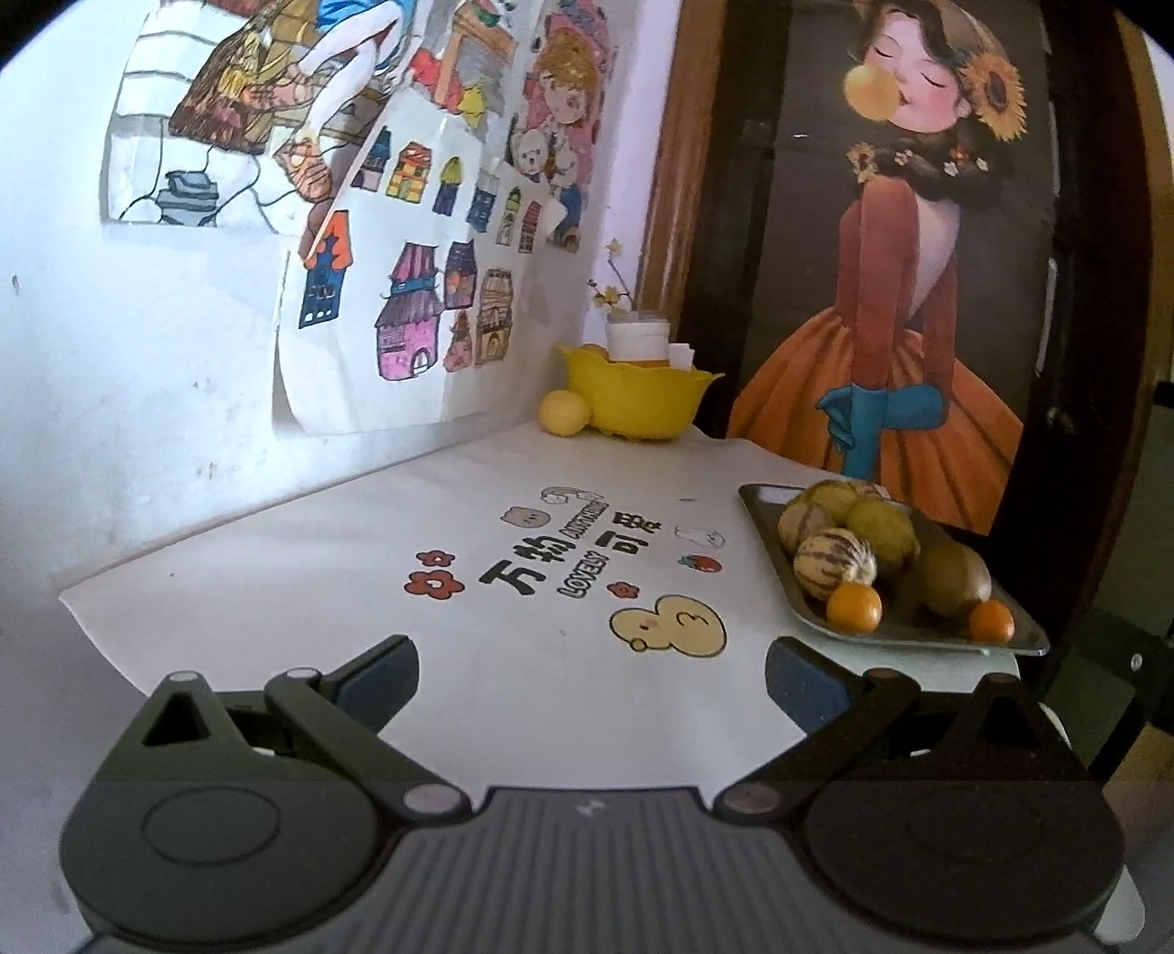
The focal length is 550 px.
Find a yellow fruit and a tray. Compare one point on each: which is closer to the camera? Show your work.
Yellow fruit: at (564, 412), depth: about 63.2 cm
Tray: at (935, 634), depth: about 28.5 cm
Comparison: 28.5 < 63.2
Answer: tray
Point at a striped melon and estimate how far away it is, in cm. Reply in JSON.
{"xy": [833, 558], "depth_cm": 30.5}
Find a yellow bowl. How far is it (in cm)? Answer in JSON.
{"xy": [633, 402], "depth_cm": 64.2}
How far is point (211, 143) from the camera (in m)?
0.18
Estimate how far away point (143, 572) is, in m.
0.20
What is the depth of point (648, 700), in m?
0.22
